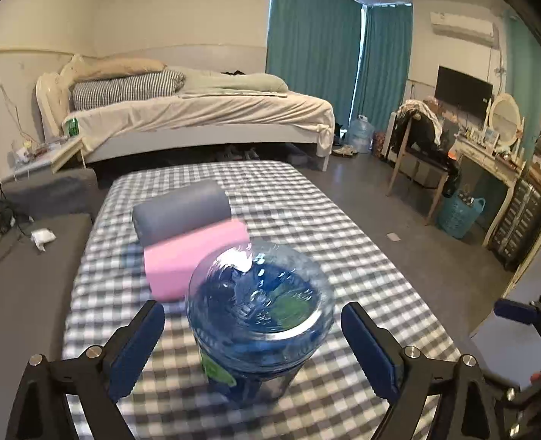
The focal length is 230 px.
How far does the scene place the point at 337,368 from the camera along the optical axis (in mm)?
165

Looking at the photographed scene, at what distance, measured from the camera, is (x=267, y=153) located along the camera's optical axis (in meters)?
2.04

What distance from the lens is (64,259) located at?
454 millimetres

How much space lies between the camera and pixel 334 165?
2149 millimetres

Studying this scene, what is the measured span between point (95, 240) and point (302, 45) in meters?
3.54

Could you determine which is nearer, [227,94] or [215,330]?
[215,330]

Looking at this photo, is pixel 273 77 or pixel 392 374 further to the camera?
pixel 273 77

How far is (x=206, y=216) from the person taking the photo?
243mm

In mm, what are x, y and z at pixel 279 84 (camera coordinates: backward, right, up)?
(-1964, 103, 1298)

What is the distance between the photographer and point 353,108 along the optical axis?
347.5 cm

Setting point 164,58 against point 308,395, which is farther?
point 164,58

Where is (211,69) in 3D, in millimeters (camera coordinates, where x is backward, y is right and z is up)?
(-2404, -689, 1885)

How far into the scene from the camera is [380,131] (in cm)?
273.5

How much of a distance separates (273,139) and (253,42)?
192.3 centimetres

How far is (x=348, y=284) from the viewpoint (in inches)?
9.84

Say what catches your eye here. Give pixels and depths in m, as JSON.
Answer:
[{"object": "checked counter", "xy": [336, 244], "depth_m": 0.308}]

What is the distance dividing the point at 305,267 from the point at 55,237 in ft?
2.63

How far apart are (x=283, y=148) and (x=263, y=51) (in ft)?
5.27
